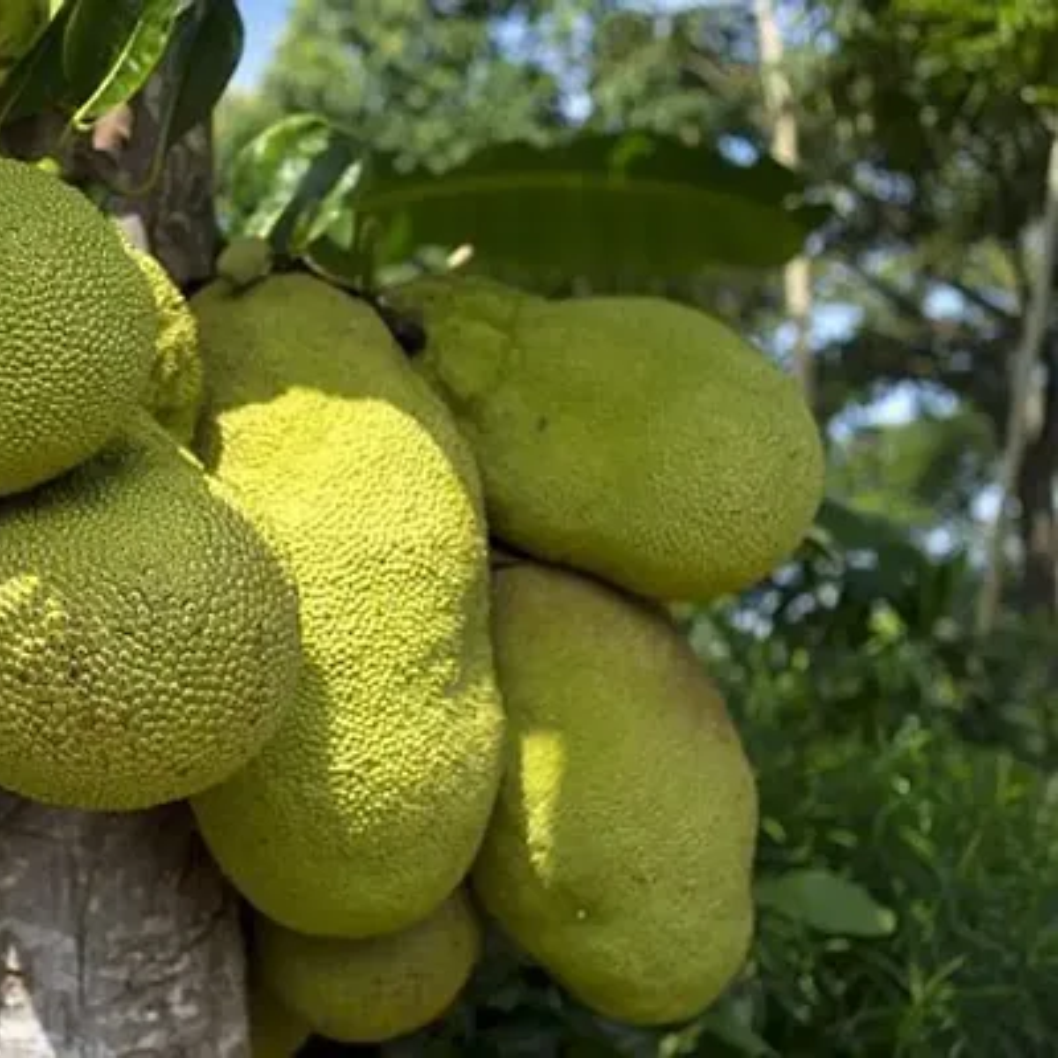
Say the depth of the jackfruit at (358, 607). Roughly is fine.
6 ft
Estimate depth: the green leaf at (601, 207). Roughly is fine.
9 ft
Pixel (815, 718) — depth? Roughly is fine.
9 ft
